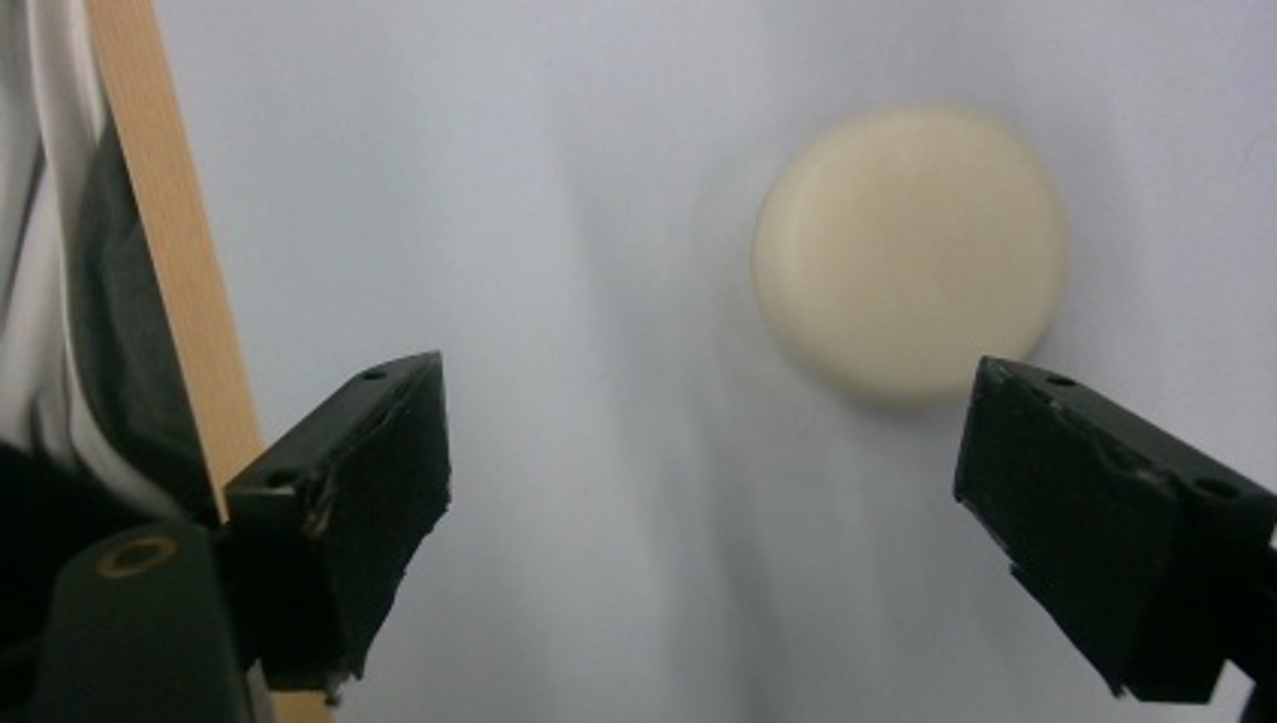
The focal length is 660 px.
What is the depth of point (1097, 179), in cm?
16.9
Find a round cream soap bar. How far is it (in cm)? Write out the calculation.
Location: (911, 248)
Endpoints: (758, 274), (1063, 236)
Span in pixels = sqrt((1063 - 758)**2 + (274 - 236)**2) = 307 px
Actual span ~ 6.4 cm
Distance = focal length * actual span / span in pixels = 660 * 6.4 / 307 = 13.8 cm
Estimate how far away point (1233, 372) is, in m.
0.171
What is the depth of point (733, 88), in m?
0.172
